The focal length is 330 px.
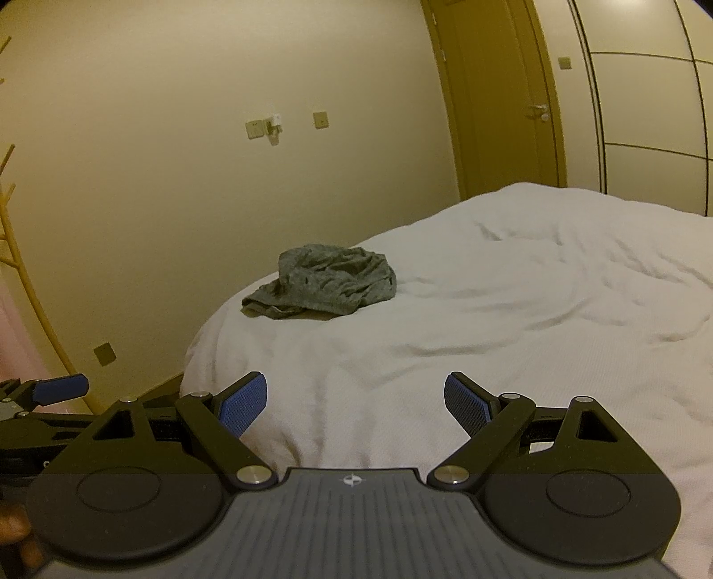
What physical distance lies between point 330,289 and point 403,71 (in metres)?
2.052

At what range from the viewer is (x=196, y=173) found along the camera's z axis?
1.241 m

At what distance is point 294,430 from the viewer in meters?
0.330

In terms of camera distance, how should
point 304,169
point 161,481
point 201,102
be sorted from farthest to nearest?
point 304,169
point 201,102
point 161,481

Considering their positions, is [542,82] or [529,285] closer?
[529,285]

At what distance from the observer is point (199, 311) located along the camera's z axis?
140.5 cm

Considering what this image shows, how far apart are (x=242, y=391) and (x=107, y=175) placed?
1.427m

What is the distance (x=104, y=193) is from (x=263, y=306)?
1.064m

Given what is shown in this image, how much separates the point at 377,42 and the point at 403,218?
4.048ft

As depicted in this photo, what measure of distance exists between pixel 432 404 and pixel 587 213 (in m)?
0.731

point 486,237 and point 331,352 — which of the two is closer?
point 331,352

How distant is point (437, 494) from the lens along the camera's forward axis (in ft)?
0.165

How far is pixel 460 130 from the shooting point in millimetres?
2202

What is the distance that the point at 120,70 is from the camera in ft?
2.775

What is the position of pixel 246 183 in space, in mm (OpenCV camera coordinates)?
(-520, -564, 1408)

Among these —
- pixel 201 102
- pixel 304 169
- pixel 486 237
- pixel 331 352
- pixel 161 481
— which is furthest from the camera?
pixel 304 169

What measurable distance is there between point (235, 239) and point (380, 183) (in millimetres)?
958

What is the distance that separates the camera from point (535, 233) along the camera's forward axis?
26.87 inches

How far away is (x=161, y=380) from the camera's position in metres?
1.334

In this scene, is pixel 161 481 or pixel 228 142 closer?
pixel 161 481

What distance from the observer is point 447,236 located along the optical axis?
2.623ft

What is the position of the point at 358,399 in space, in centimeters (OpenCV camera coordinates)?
(0.0, 10.4, 34.9)

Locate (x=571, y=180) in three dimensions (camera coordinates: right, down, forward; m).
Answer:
(1.413, -0.818, 1.743)
